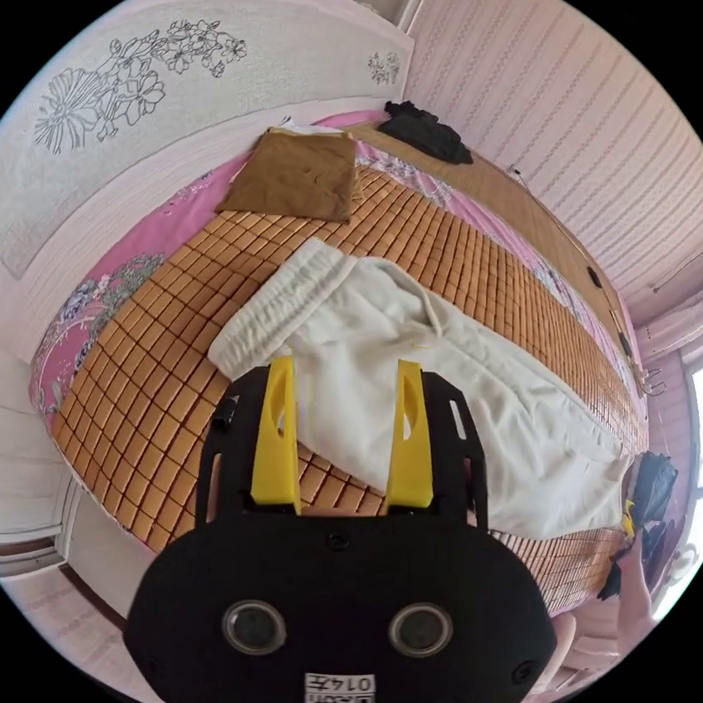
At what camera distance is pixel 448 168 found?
2.032 ft

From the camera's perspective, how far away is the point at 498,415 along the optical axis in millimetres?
250

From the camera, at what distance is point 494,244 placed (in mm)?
472

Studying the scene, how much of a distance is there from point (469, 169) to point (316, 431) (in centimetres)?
104.9

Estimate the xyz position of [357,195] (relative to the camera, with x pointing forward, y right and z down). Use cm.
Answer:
(40.0, 1.3, -30.4)

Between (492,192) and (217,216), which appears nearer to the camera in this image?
(217,216)

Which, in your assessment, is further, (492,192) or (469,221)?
(492,192)

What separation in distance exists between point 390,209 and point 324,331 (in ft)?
1.05

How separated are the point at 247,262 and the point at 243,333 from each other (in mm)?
123

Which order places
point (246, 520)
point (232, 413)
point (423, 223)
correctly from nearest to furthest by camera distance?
1. point (246, 520)
2. point (232, 413)
3. point (423, 223)

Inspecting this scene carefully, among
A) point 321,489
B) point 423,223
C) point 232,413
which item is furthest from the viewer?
point 423,223

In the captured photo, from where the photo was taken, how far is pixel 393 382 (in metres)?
0.23

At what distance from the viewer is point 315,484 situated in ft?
0.66

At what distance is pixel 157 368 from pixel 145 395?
0.108ft

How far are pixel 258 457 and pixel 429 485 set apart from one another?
2.17 inches

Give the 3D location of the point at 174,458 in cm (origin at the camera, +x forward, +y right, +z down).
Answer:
(17.7, -17.6, 10.5)

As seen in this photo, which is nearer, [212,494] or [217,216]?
[212,494]

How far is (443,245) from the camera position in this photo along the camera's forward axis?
0.41 m

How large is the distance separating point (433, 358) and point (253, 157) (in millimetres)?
501

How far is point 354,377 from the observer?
0.23m

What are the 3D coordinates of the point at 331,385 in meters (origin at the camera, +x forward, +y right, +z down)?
(0.225, -0.019, 0.033)

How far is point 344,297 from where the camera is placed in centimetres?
26.3

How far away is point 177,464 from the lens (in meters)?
0.18
